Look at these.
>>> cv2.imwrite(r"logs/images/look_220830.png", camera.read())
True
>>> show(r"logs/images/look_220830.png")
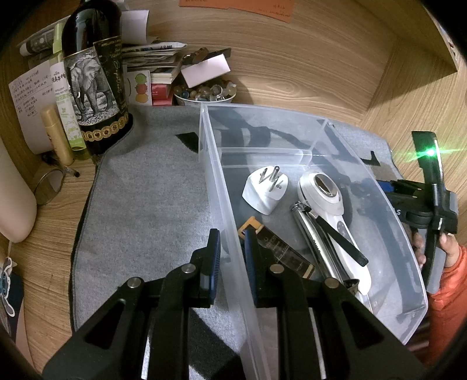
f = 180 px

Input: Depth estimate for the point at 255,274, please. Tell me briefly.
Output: Close to 0.072 m.
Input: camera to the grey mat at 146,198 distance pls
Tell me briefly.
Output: 0.167 m, roughly.
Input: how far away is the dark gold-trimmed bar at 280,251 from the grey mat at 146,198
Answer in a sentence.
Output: It's about 0.138 m.
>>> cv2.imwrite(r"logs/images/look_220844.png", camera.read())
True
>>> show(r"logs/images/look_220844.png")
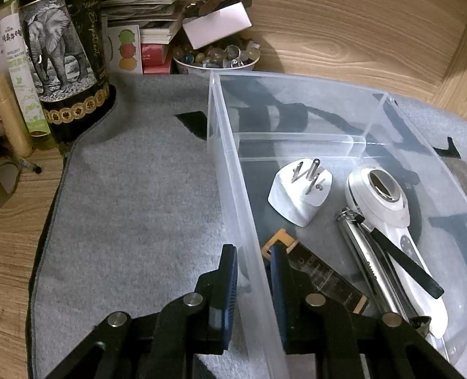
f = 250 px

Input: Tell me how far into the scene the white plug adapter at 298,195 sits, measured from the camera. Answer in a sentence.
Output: It's 0.154 m away.
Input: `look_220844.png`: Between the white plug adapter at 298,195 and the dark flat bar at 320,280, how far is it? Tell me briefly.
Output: approx 0.055 m
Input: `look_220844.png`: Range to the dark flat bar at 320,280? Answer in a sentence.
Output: Its depth is about 0.135 m.
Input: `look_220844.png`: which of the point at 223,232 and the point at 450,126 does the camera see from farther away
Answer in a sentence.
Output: The point at 450,126 lies farther out.
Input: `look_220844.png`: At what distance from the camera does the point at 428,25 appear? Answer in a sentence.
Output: It's about 0.262 m away.
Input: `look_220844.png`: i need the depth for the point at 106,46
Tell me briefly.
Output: Estimated at 0.197 m.
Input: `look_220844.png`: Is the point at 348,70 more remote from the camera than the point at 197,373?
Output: yes
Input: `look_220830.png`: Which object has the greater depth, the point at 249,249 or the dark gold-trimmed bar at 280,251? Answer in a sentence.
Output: The dark gold-trimmed bar at 280,251 is the more distant one.
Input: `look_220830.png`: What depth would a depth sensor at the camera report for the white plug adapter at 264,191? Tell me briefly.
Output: Roughly 0.157 m from the viewpoint.
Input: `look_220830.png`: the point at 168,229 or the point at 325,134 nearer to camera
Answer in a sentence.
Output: That's the point at 168,229.
